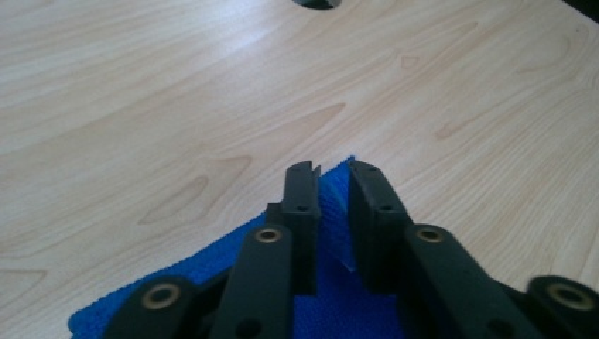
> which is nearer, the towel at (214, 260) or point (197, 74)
the towel at (214, 260)
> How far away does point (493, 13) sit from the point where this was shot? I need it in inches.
11.3 inches
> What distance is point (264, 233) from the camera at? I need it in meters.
0.072 meters
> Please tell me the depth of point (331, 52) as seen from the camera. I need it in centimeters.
21.8 centimeters
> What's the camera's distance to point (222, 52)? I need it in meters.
0.199 meters
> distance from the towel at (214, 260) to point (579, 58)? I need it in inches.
13.8 inches
